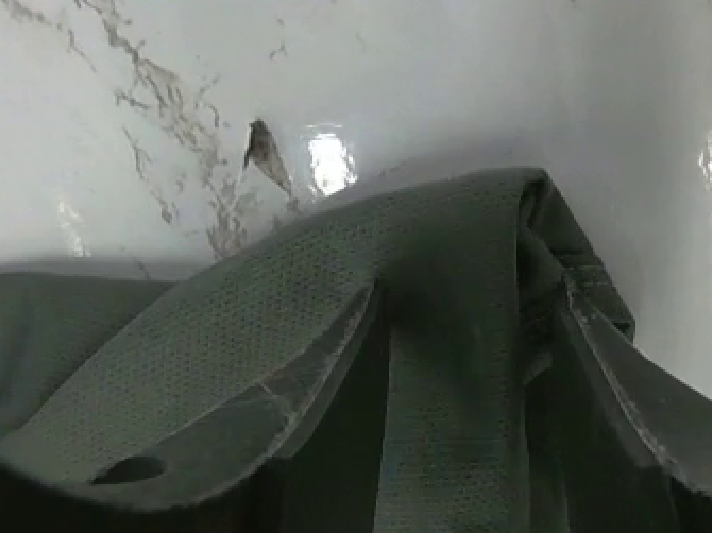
Input: How far into the scene is the spot at x=621, y=321, counting from the camera?
A) 0.266 metres
B) 0.157 metres
Output: B
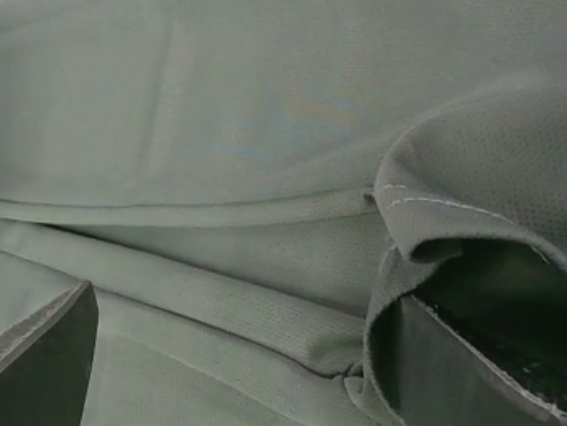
Input: How far into the scene is the spot at x=243, y=239, counting from the camera?
A) 0.321 metres
B) 0.215 metres
Output: B
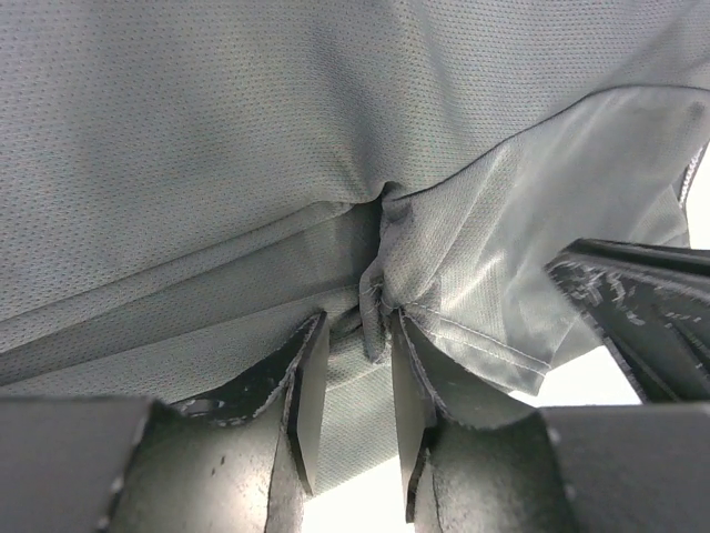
Input: How far into the scene is the spot at x=288, y=97, counting from the camera?
A) 0.433 metres
B) 0.054 metres
C) 0.217 metres
D) 0.108 metres
Output: D
